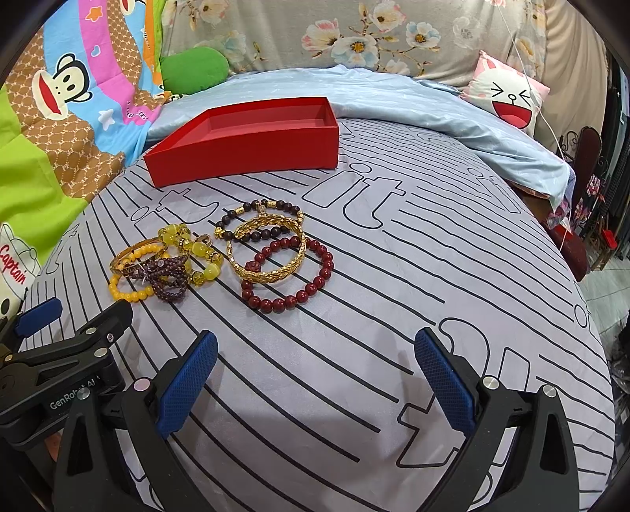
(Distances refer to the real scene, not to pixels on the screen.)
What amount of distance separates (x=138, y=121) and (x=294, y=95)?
411 mm

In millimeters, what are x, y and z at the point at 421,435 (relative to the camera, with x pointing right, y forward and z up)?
(52, 91, -85)

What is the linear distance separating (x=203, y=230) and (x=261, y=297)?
94 mm

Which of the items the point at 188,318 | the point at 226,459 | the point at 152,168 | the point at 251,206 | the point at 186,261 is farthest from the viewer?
the point at 152,168

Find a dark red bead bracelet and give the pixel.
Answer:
[291, 299]

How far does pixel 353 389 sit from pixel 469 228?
178mm

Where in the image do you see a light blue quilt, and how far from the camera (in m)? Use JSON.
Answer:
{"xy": [433, 114], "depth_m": 0.397}

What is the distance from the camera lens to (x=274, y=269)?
0.169 metres

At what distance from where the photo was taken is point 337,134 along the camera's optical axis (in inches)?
8.98

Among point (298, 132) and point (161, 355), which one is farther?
point (298, 132)

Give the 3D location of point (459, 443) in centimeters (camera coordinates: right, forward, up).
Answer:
(7.3, 8.4, -9.2)

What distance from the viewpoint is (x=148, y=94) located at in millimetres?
495

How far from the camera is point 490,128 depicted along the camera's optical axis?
39.1 cm

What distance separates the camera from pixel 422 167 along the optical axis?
27.3cm

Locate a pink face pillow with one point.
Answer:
(508,98)

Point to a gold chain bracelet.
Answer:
(273, 275)

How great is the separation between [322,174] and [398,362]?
0.674ft

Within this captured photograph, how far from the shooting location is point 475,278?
0.512ft

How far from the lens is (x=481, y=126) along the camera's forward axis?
0.389 m

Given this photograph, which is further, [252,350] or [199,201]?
[199,201]

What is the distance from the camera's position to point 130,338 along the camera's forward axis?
0.421 ft
